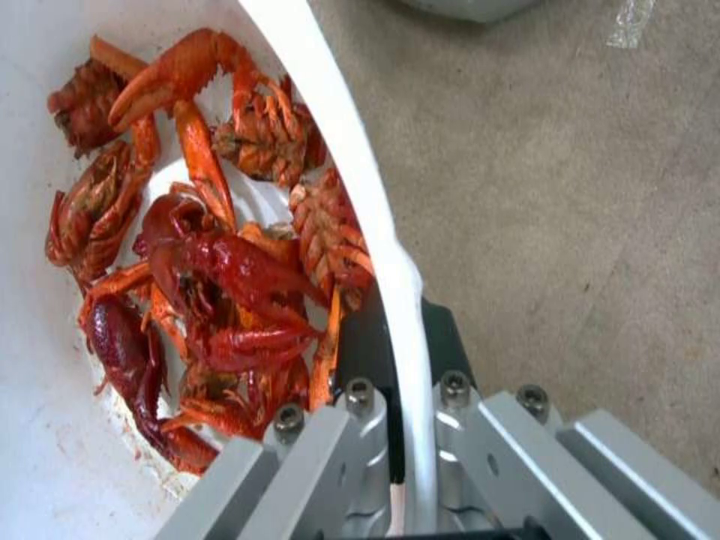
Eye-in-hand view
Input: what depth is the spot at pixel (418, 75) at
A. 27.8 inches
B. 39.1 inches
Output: A.
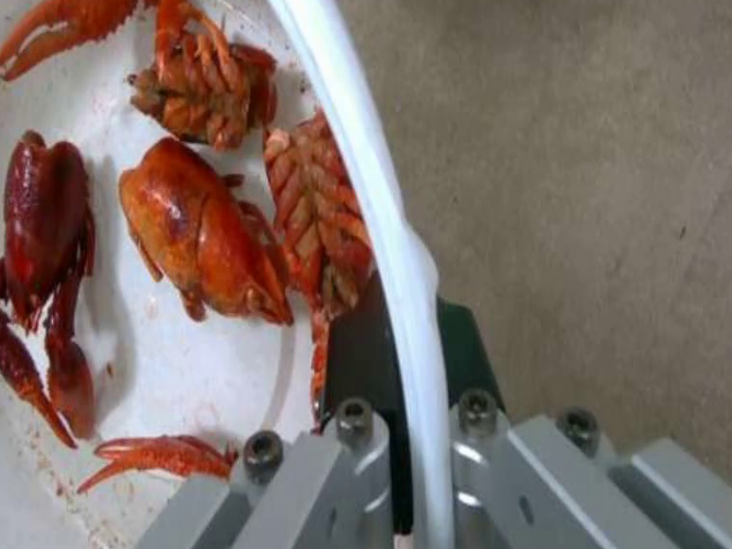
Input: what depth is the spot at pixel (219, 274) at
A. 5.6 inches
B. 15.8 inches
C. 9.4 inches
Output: A.
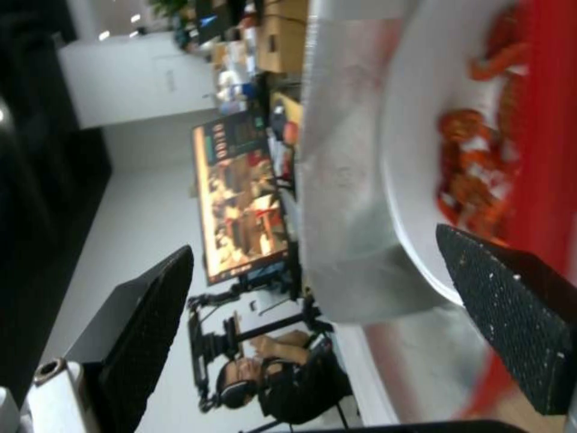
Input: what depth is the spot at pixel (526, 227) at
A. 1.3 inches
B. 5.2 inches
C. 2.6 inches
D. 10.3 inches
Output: B.
